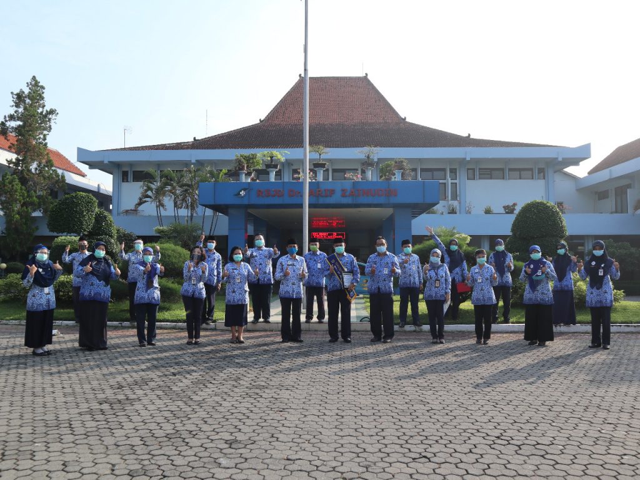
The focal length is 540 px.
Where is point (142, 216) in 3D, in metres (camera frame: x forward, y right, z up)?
(32.97, -10.84, 1.43)

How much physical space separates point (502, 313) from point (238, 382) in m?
8.71

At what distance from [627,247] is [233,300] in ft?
84.5

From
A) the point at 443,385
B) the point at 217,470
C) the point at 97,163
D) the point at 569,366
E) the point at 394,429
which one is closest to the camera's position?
the point at 217,470

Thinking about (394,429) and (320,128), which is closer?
(394,429)

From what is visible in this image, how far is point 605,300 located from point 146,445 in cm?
840

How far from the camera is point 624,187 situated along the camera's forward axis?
35.8m

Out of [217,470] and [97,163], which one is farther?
[97,163]

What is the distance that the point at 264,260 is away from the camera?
1194 cm

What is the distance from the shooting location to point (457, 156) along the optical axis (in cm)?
3316

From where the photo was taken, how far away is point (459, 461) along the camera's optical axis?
407 cm

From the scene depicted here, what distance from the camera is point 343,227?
2681 centimetres

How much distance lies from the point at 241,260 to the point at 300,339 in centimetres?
192

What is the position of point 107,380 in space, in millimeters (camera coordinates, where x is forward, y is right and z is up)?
(6766, -2664, -1769)

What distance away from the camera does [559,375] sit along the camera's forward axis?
7.18m

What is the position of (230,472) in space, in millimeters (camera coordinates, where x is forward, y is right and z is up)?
(3822, -632, -1651)

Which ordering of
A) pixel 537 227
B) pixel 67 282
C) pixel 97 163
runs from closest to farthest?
pixel 67 282, pixel 537 227, pixel 97 163

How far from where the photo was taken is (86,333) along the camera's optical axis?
9172 millimetres

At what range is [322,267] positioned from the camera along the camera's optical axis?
11.8m

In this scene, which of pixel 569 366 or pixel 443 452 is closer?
pixel 443 452

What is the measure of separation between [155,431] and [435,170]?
32202 millimetres

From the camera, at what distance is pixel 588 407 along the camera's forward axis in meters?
5.56

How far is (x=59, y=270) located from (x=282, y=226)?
69.7ft
